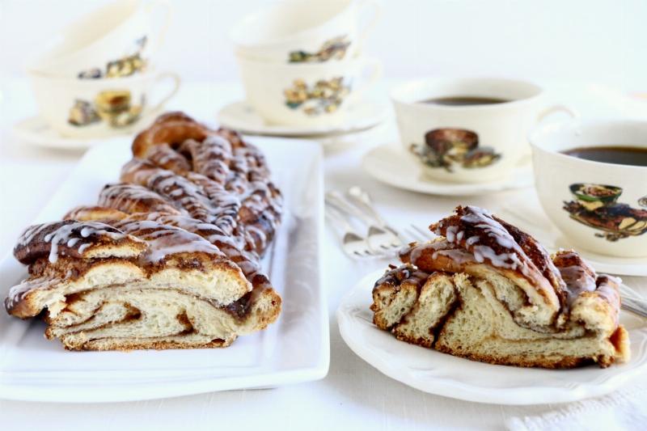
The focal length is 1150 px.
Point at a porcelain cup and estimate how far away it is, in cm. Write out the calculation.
Location: (468, 126)
Endpoints: (399, 129), (573, 115)
Size in the image = sqrt((573 - 399)^2 + (129 - 115)^2) = 175 px
Actual size: about 11.7 cm
Depth = focal length * actual size / size in the image = 1150 * 11.7 / 175 = 76.9 cm
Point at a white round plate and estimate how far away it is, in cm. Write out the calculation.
Location: (416, 181)
Endpoints: (361, 165), (531, 184)
Size in the image = sqrt((531 - 361)^2 + (184 - 165)^2) = 171 px
Actual size: about 11.8 cm
Depth = focal length * actual size / size in the image = 1150 * 11.8 / 171 = 79.4 cm
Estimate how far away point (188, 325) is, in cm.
57.7
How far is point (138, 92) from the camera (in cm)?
92.1
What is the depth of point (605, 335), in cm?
53.2
